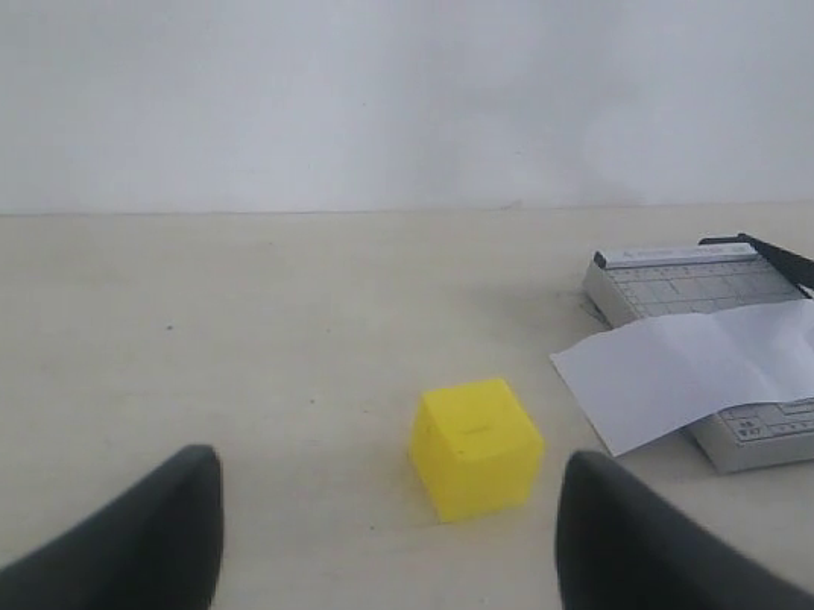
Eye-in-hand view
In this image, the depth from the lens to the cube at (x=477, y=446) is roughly 44 centimetres.
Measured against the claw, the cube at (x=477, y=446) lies right.
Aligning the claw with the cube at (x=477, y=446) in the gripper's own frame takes 5 centimetres right and 15 centimetres down.
